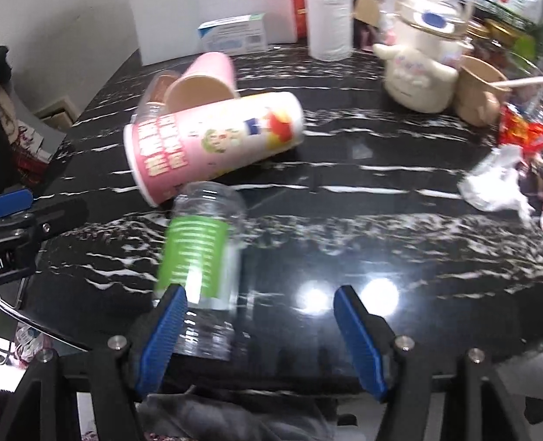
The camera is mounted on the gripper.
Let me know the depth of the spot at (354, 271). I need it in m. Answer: 0.212 metres
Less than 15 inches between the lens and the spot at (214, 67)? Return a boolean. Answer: true
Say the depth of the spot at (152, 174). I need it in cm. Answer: 21.4 centimetres
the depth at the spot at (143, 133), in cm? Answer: 20.9 centimetres
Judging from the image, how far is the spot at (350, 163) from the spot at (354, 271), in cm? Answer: 11.9 centimetres
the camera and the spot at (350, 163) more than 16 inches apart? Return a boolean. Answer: false
